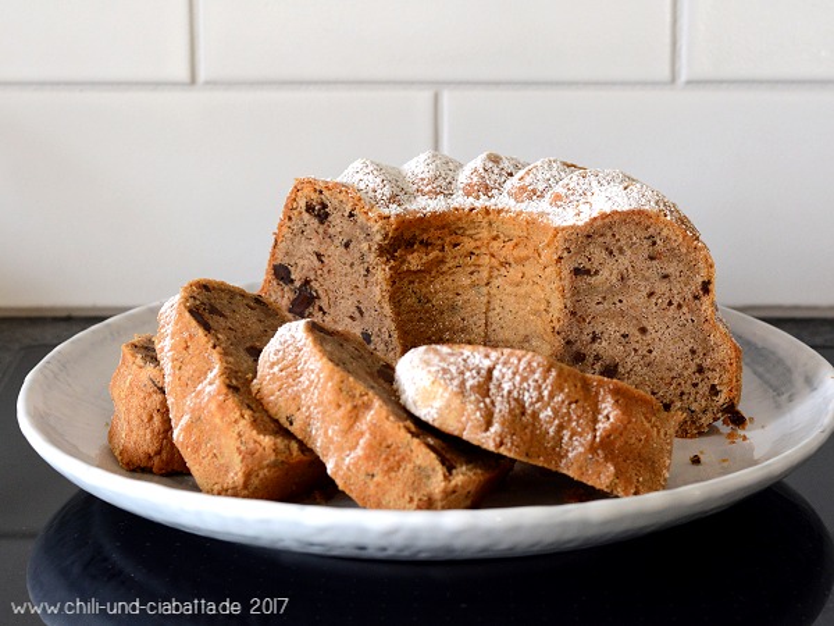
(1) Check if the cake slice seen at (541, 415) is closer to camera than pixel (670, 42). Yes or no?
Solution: yes
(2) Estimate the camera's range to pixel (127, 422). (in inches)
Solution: 27.2 inches
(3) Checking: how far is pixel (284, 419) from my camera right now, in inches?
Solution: 25.7 inches
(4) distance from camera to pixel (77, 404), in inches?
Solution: 29.0 inches
